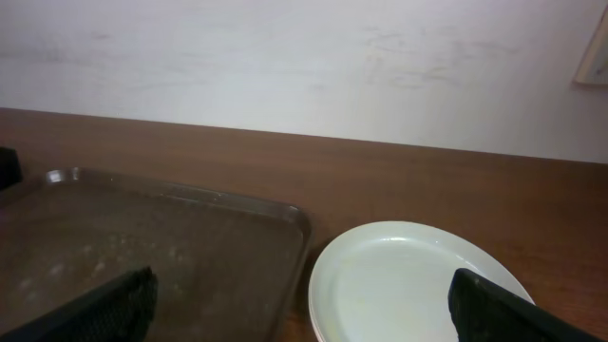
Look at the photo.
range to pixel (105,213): 38.7 centimeters
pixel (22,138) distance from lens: 57.5 centimeters
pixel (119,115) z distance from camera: 68.1 centimeters
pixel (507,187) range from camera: 46.6 centimeters
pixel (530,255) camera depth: 34.2 centimeters
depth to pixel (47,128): 61.9 centimeters
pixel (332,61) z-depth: 55.1 centimeters
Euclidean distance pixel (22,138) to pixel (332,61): 59.8 centimeters
